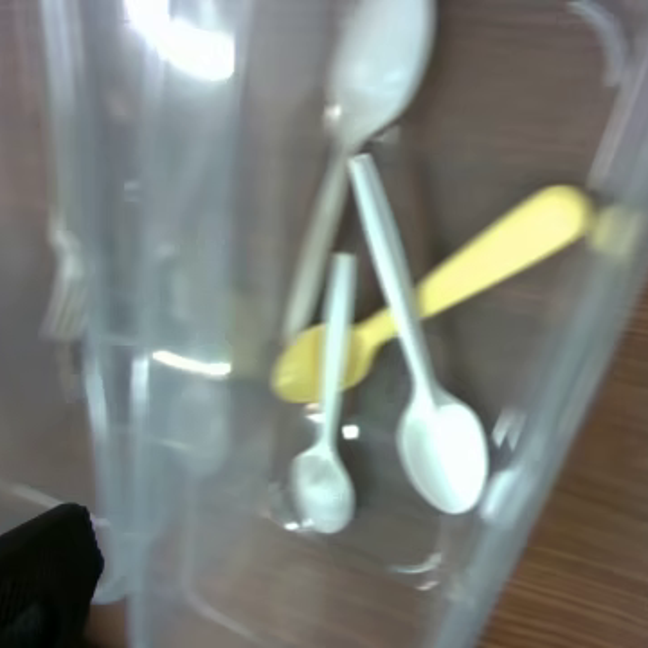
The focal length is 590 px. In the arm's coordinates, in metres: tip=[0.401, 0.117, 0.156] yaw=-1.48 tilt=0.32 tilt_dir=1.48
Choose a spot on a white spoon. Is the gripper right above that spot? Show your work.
White spoon: pixel (441, 440)
Where the gripper would land: (501, 276)
Gap right in the image: about -0.022 m
Gap up in the image: about -0.082 m
Image right, in the arm's axes = (cos(yaw), sin(yaw)) = (cos(-1.48), sin(-1.48)) = (0.091, -0.996)
Image up, in the arm's axes = (-sin(yaw), cos(yaw)) = (0.996, 0.091)
Move = gap right * image right + gap up * image up = -0.022 * (0.091, -0.996) + (-0.082) * (0.996, 0.091) = (-0.084, 0.014) m
New position = tip + move = (0.401, 0.117) + (-0.084, 0.014) = (0.317, 0.131) m
Distance to move = sqrt((-0.084)^2 + 0.014^2) = 0.085 m
Lined up (within 0.02 m)? 0.085 >= 0.02, so no
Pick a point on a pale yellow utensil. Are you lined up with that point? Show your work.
Pale yellow utensil: pixel (540, 225)
Where the gripper would land: (501, 276)
Gap right in the image: about 0.013 m
Gap up in the image: about 0.022 m
Image right, in the arm's axes = (cos(yaw), sin(yaw)) = (cos(-1.48), sin(-1.48)) = (0.091, -0.996)
Image up, in the arm's axes = (-sin(yaw), cos(yaw)) = (0.996, 0.091)
Move = gap right * image right + gap up * image up = 0.013 * (0.091, -0.996) + 0.022 * (0.996, 0.091) = (0.023, -0.011) m
New position = tip + move = (0.401, 0.117) + (0.023, -0.011) = (0.424, 0.106) m
Distance to move = sqrt(0.023^2 + (-0.011)^2) = 0.025 m
Lined up (within 0.02 m)? 0.025 >= 0.02, so no
